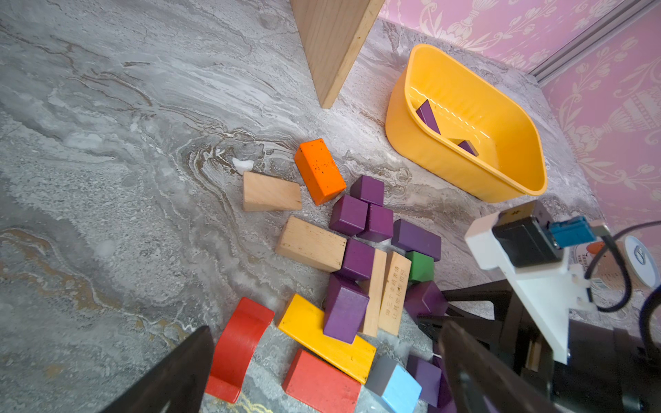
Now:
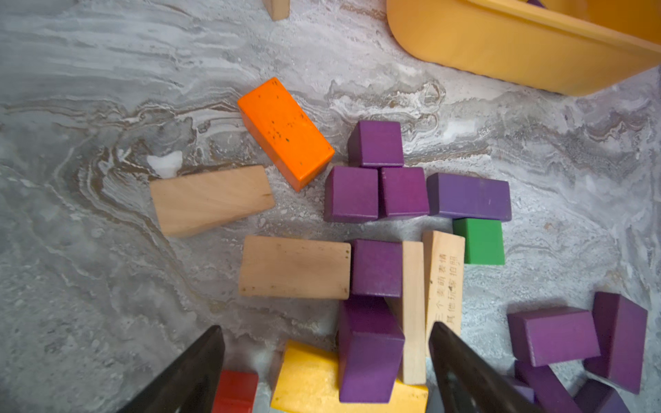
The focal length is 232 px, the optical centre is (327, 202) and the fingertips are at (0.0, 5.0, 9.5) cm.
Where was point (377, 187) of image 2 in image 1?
[366, 213]
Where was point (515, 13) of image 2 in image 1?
[451, 148]
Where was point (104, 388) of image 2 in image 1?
[170, 289]
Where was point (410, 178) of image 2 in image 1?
[385, 214]
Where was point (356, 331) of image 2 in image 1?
[343, 287]
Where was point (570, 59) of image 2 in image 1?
[479, 179]
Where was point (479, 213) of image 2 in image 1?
[421, 249]
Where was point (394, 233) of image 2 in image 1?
[371, 245]
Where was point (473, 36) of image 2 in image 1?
[430, 151]
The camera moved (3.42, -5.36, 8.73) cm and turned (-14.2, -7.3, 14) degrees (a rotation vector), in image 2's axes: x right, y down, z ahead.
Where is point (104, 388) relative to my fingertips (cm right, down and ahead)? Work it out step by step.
Match in image 1: (170, 289)
Lens distortion: small
Without the rotation = (170, 289) rotated by (14.2, 7.3, -14) degrees = (234, 252)
Parallax in y = 252 − 388 = -136 px
Pixels from centre = 252 − 202 = 50 px
Depth = (focal length × move down − pixels from centre × move ahead) ÷ parallax = (232 × (-5.36) − 50 × 8.73) ÷ (-136) = (-1243.52 − 436.5) ÷ (-136) = -1680.02 ÷ (-136) = 12.4 cm
Right of the camera ≈ -12.0 cm
Down from the camera ≈ 9.3 cm
From the fingertips = (right, down, depth) − fingertips = (-12.0, 9.3, 12.4) − (0.0, 5.0, 9.5) = (-12.0, 4.3, 2.9) cm
Would the fingertips close on that exact spot? no
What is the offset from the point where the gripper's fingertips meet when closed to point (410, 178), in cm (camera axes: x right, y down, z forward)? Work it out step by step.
Match in image 1: (385, 214)
Lens distortion: small
Without the rotation = (385, 214) rotated by (14.2, 7.3, -14) degrees = (413, 136)
Parallax in y = 136 − 178 = -42 px
Pixels from centre = 136 − 202 = -66 px
Depth = (focal length × move down − pixels from centre × move ahead) ÷ parallax = (232 × (-5.36) − (-66) × 8.73) ÷ (-42) = (-1243.52 − (-576.18)) ÷ (-42) = -667.34 ÷ (-42) = 15.9 cm
Right of the camera = (x − centre x) × depth ÷ focal length = (410 − 327) × 15.9 ÷ 232 = 5.7 cm
Down from the camera = (y − centre y) × depth ÷ focal length = (178 − 202) × 15.9 ÷ 232 = -1.6 cm
From the fingertips = (right, down, depth) − fingertips = (5.7, -1.6, 15.9) − (0.0, 5.0, 9.5) = (5.7, -6.6, 6.4) cm
Would the fingertips close on that exact spot? no
